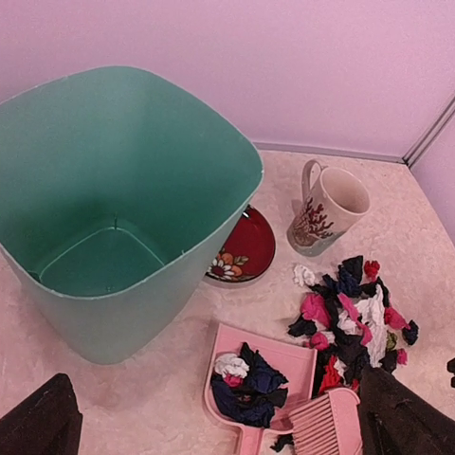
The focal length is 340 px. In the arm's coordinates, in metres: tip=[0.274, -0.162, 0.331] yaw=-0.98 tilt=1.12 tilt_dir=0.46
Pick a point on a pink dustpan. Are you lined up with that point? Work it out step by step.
Pink dustpan: at (294, 360)
Where the gripper would land if lowered vertically: (147, 429)
Gap right in the image ≈ 0.191 m
Gap up in the image ≈ 0.095 m
Image right, in the arm's axes = (cos(yaw), sin(yaw)) = (cos(-0.98), sin(-0.98)) = (0.557, -0.830)
Image up, in the arm's axes = (-sin(yaw), cos(yaw)) = (0.830, 0.557)
Move = gap right * image right + gap up * image up = 0.191 * (0.557, -0.830) + 0.095 * (0.830, 0.557) = (0.185, -0.106) m
Goal = tip + move = (0.274, -0.162) + (0.185, -0.106) = (0.459, -0.268) m
Distance to move = sqrt(0.185^2 + (-0.106)^2) = 0.213 m
Lined up (within 0.02 m)? 0.213 >= 0.02, so no
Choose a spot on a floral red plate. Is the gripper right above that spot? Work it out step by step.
Floral red plate: at (245, 256)
Where the gripper would land if lowered vertically: (147, 429)
Gap right in the image ≈ 0.132 m
Gap up in the image ≈ 0.260 m
Image right, in the arm's axes = (cos(yaw), sin(yaw)) = (cos(-0.98), sin(-0.98)) = (0.557, -0.830)
Image up, in the arm's axes = (-sin(yaw), cos(yaw)) = (0.830, 0.557)
Move = gap right * image right + gap up * image up = 0.132 * (0.557, -0.830) + 0.260 * (0.830, 0.557) = (0.289, 0.035) m
Goal = tip + move = (0.274, -0.162) + (0.289, 0.035) = (0.563, -0.127) m
Distance to move = sqrt(0.289^2 + 0.035^2) = 0.291 m
Lined up (within 0.02 m)? 0.291 >= 0.02, so no
